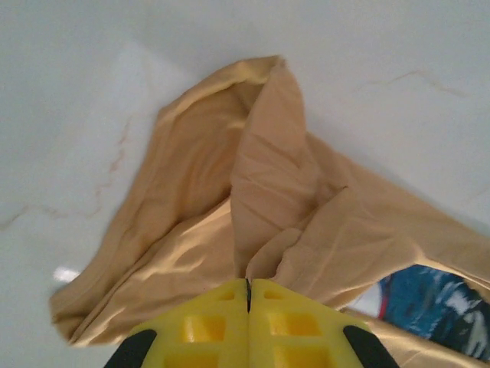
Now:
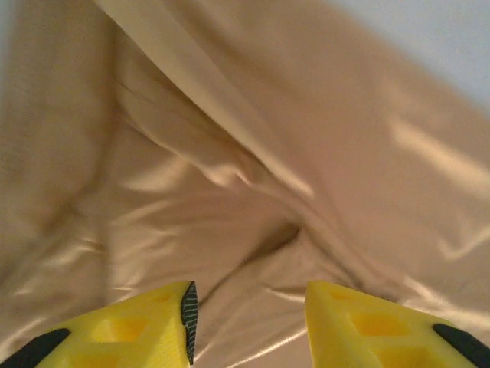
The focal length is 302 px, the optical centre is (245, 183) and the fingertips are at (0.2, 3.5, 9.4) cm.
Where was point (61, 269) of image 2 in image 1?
[139, 282]
